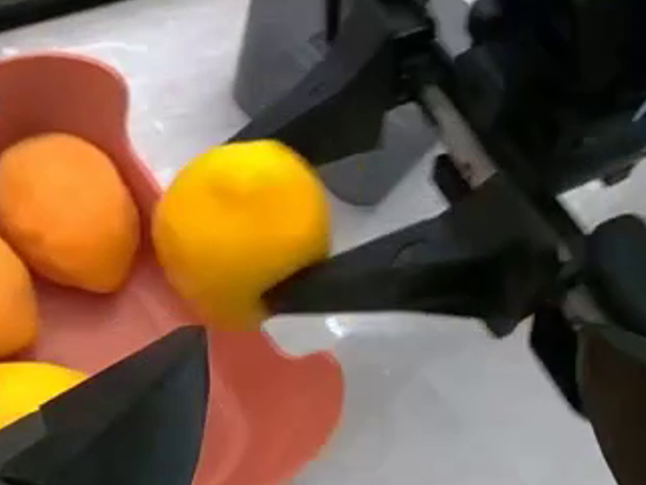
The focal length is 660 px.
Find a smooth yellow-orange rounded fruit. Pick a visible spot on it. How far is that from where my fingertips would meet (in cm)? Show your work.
Where the fingertips would meet: at (391, 363), depth ≈ 11.0 cm
Smooth yellow-orange rounded fruit: at (63, 199), depth ≈ 27.9 cm
Ahead = object depth - fingertip depth = 27.9 - 11.0 = 16.9 cm
Right of the fingertips ≈ -12.4 cm
Down from the fingertips ≈ -4.0 cm
Distance = √(ahead² + right² + down²) = √(16.9² + (-12.4)² + (-4.0)²) = 21.3 cm
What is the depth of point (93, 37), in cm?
40.2
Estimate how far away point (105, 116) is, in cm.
30.1
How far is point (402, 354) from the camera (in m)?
0.368
